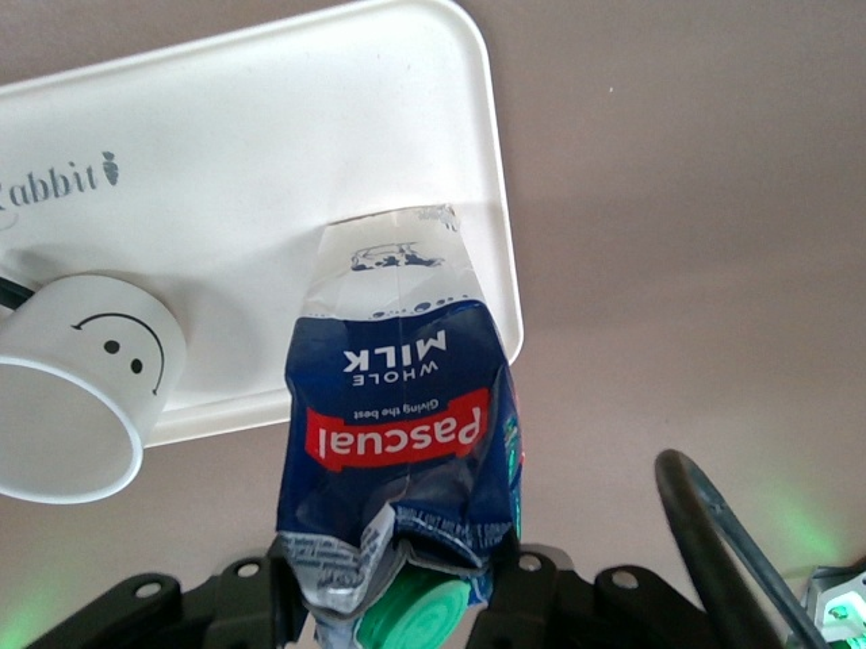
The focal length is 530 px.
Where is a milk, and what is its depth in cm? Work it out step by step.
Position in the image: (397, 406)
Opposite edges: (290, 423), (520, 431)
Size in the image = √((520 - 290)² + (431 - 423)²) = 230 px
True size ≈ 6.2 cm
Distance = focal length × true size / size in the image = 530 × 6.2 / 230 = 14.3 cm
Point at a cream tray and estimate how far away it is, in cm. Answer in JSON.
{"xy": [271, 137], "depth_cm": 25.8}
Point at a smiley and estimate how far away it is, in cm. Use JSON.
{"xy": [117, 348], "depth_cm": 25.3}
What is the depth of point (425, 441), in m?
0.133
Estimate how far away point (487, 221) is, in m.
0.289
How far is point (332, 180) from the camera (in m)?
0.271
